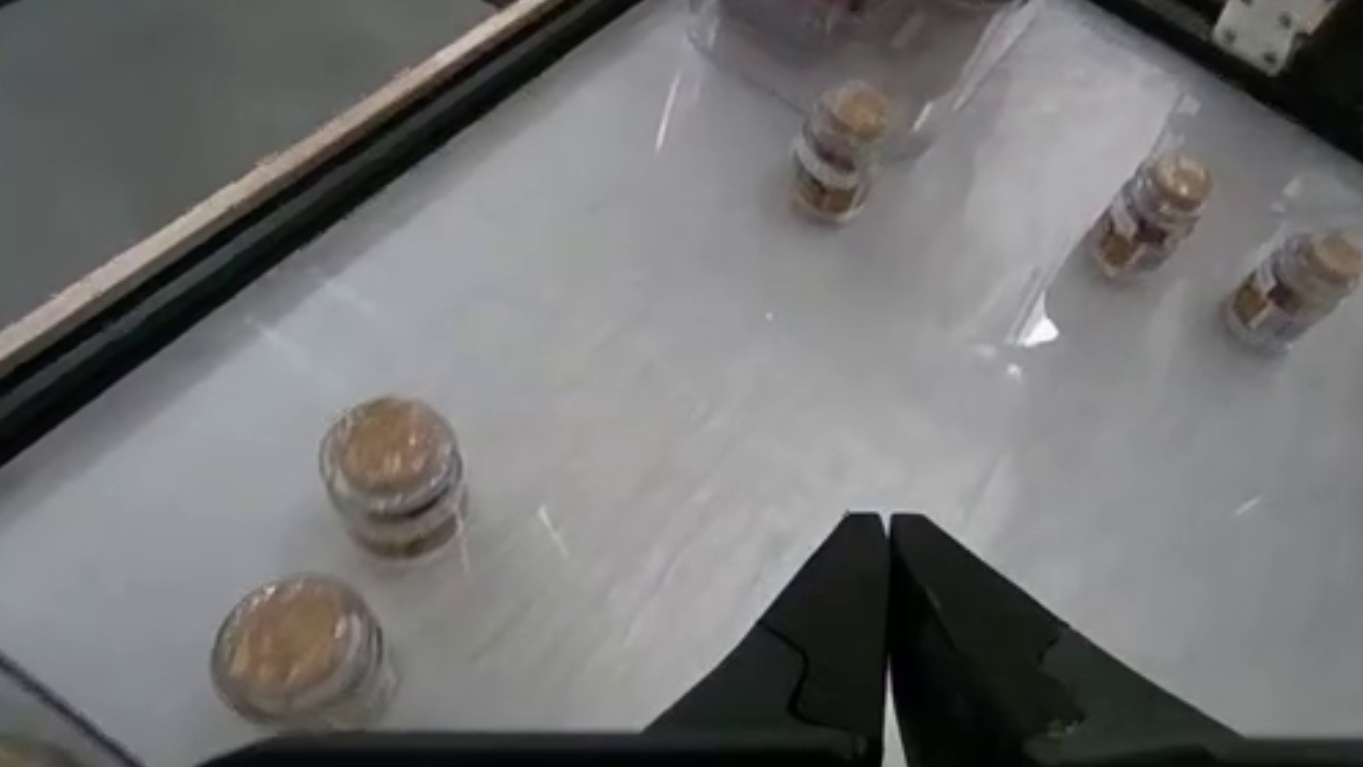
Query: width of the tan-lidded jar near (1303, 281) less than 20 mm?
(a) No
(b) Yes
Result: (a)
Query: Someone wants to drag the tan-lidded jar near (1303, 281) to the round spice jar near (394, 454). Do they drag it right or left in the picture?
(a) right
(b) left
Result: (b)
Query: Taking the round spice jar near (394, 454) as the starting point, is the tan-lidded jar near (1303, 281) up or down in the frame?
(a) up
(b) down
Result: (a)
